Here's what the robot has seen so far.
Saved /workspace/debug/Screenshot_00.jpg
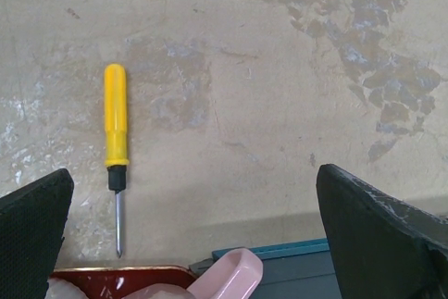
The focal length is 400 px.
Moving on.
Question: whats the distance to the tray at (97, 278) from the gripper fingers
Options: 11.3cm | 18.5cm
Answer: 18.5cm

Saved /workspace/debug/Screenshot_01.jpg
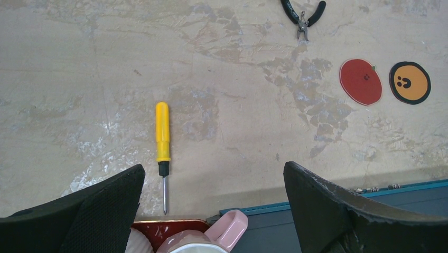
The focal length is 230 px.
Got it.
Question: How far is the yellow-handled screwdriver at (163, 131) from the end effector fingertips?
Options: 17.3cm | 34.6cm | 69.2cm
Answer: 17.3cm

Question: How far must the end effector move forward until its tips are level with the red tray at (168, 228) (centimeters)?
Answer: 1.6cm

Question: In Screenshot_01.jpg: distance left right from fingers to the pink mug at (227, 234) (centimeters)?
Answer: Right: 0.8cm

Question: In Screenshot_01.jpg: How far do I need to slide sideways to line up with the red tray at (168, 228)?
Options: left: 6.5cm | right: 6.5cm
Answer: left: 6.5cm

